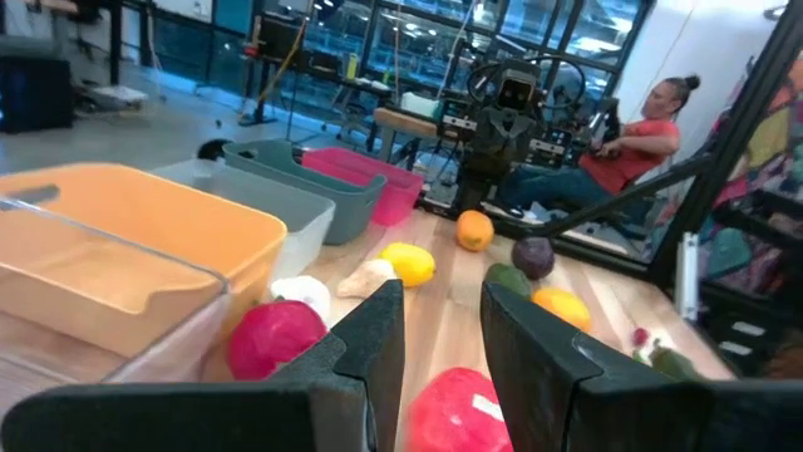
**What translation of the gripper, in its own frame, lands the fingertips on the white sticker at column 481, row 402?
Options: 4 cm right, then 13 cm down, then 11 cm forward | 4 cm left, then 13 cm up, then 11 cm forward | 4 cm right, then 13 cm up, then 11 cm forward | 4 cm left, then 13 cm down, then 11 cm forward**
4 cm right, then 13 cm down, then 11 cm forward

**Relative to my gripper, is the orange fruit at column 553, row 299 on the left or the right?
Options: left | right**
right

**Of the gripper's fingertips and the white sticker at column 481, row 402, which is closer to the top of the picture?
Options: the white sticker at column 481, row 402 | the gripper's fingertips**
the gripper's fingertips

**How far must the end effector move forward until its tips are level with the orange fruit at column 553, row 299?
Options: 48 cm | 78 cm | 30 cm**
30 cm

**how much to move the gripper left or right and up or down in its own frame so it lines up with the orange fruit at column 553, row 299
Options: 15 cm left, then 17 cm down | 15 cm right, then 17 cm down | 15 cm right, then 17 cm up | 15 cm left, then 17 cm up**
15 cm right, then 17 cm down

